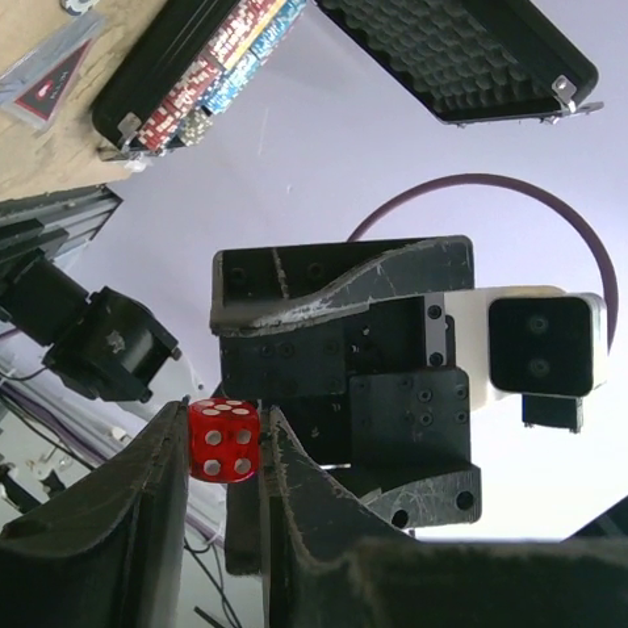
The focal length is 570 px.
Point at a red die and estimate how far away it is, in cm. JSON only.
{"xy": [221, 419], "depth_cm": 14.0}
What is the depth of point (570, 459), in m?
0.876
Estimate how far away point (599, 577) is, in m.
0.032
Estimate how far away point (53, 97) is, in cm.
28.4
